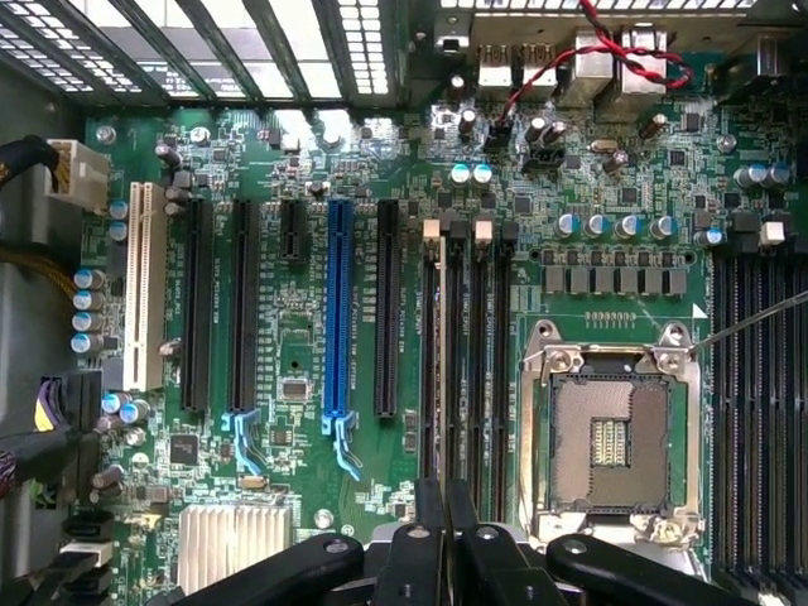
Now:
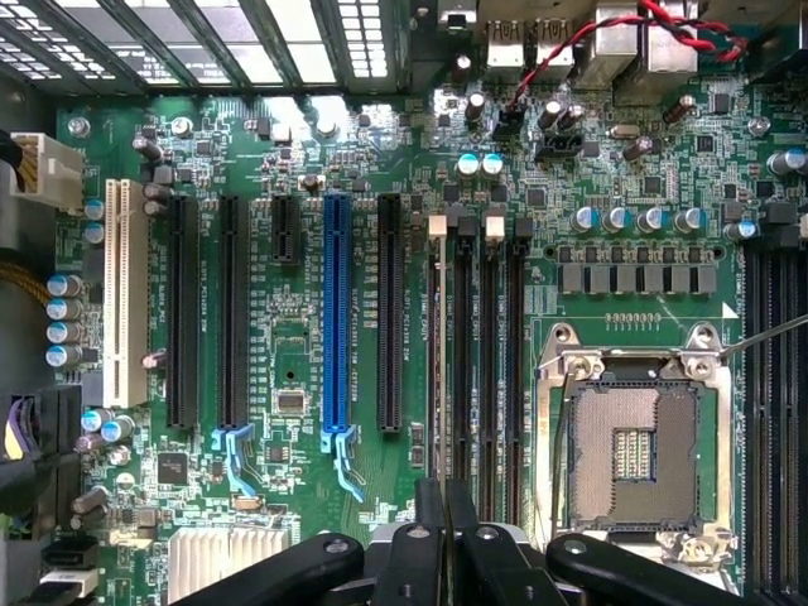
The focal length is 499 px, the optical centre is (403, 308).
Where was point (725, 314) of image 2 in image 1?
[695, 314]
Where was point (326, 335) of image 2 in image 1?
[328, 327]
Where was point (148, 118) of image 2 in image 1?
[169, 127]
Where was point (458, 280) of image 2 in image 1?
[450, 279]
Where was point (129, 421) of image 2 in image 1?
[145, 404]
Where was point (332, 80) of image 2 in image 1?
[338, 95]
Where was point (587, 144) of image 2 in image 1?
[569, 157]
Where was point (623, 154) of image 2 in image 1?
[602, 166]
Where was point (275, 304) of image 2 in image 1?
[282, 299]
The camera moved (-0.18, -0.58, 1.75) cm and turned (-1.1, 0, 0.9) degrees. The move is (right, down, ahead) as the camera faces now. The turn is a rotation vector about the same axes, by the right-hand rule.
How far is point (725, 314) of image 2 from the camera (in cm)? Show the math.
Same point in image 1: (695, 314)
Lens distortion: small
With the camera's turn undone = (695, 314) rotated by (1.1, 0, -0.9) degrees = (695, 300)
Shift in x = 695 - 725 = -30 px
Pixels from centre = 695 - 403 = 292 px
Depth = (focal length * move right - pixels from centre * move ahead) / shift = (499 * (-0.18) - 292 * 1.75) / (-30) = (-89.82 - 511) / (-30) = -600.82 / (-30) = 20.0 cm
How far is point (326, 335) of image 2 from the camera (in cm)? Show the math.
Same point in image 1: (328, 327)
Lens distortion: small
With the camera's turn undone = (328, 327) rotated by (1.1, 0, -0.9) degrees = (328, 319)
Shift in y = 319 - 335 = -16 px
Pixels from centre = 319 - 308 = 11 px
Depth = (focal length * move down - pixels from centre * move ahead) / shift = (499 * (-0.58) - 11 * 1.75) / (-16) = (-289.42 - 19.25) / (-16) = -308.67 / (-16) = 19.3 cm
